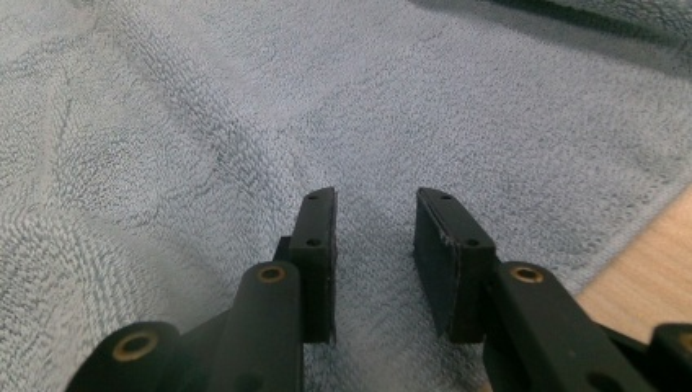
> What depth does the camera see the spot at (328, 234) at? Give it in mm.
77 millimetres
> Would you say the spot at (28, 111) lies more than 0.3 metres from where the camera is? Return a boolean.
false
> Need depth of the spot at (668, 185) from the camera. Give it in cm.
10.2 centimetres
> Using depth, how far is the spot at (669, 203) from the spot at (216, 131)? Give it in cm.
16.4 centimetres
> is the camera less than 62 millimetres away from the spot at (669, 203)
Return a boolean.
false
